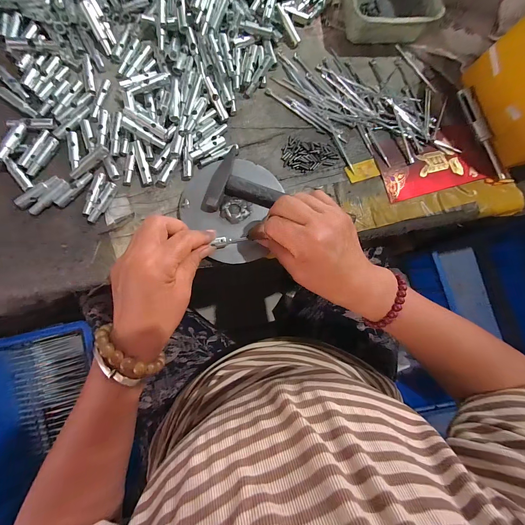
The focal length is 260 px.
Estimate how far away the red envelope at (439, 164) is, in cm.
34.9
